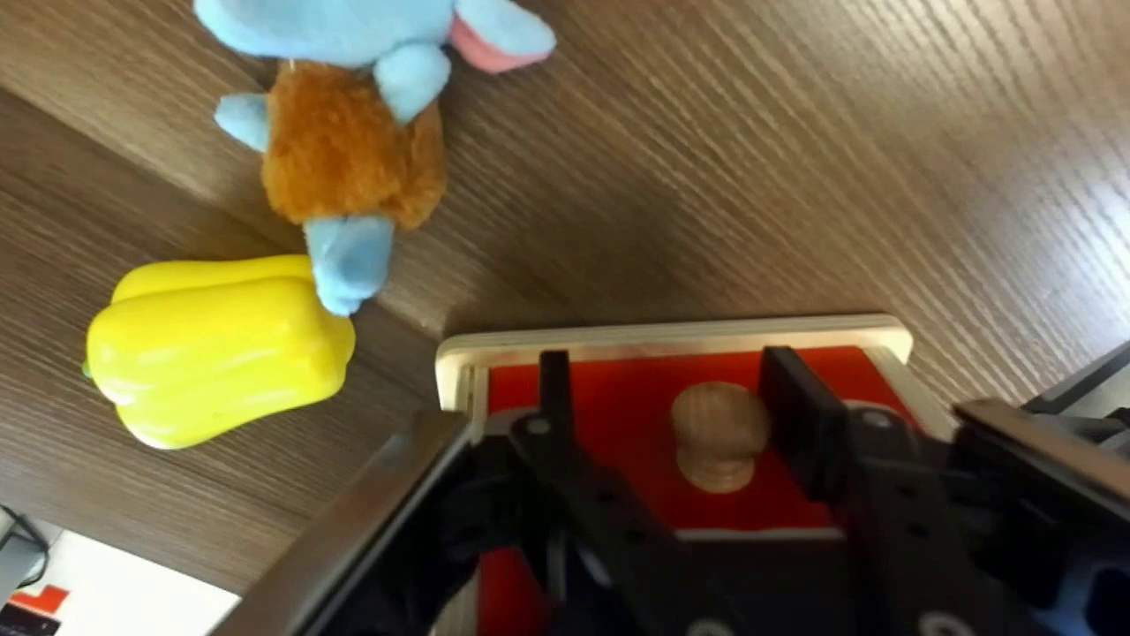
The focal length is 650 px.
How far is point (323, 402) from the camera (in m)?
0.222
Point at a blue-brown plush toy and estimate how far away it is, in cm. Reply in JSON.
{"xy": [343, 151], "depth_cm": 13.8}
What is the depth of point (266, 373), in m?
0.165
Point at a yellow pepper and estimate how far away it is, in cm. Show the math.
Position in the image: (222, 348)
Edge pixels: (188, 261), (245, 423)
Size in the image = sqrt((245 - 188)^2 + (423 - 261)^2) = 172 px
Physical size: about 4.6 cm
Depth = focal length * physical size / size in the image = 650 * 4.6 / 172 = 17.4 cm
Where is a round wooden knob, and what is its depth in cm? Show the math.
Position in the image: (719, 434)
Edge pixels: (719, 382), (719, 494)
Size in the image = 494 - 382 = 112 px
Physical size: about 2.8 cm
Depth = focal length * physical size / size in the image = 650 * 2.8 / 112 = 16.2 cm
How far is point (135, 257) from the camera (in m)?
0.190
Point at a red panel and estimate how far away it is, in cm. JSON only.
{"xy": [628, 397], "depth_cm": 18.4}
